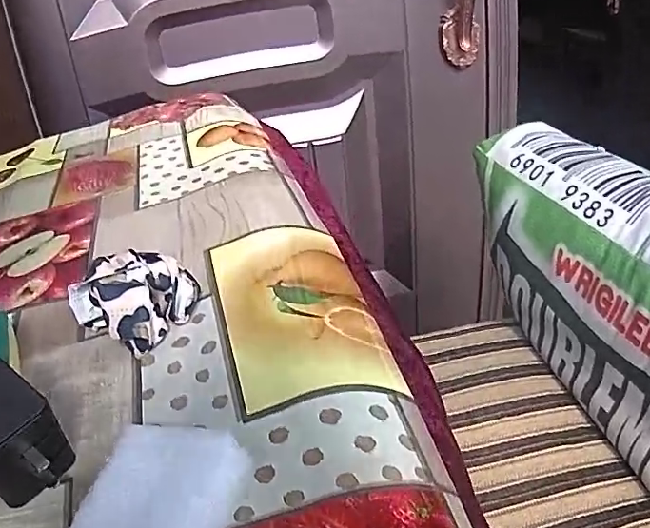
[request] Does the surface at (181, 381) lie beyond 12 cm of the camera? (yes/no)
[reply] Yes
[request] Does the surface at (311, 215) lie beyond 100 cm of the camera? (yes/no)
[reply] No
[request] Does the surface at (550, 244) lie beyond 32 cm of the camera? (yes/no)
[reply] Yes
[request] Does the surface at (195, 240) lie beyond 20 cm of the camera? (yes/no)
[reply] Yes
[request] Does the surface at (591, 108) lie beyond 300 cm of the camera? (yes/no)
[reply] No
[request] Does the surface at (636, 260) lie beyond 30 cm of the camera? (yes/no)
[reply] Yes
